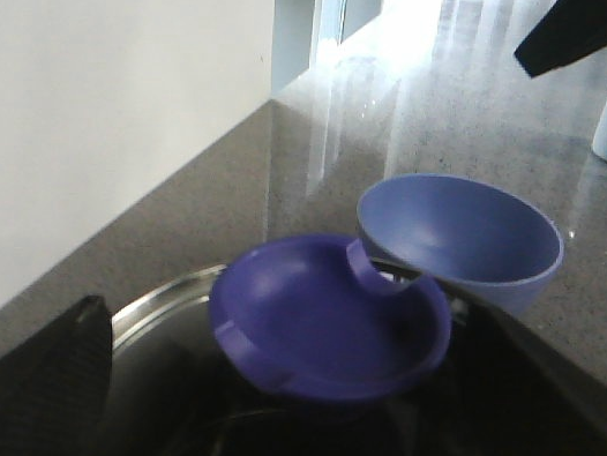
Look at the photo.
What does the matte blue bowl at x=309, y=322 measure across, in m? Answer in JSON. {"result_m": 0.060}
What's the camera depth reading for the matte blue bowl at x=309, y=322, in m? Answer in JSON. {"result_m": 0.151}
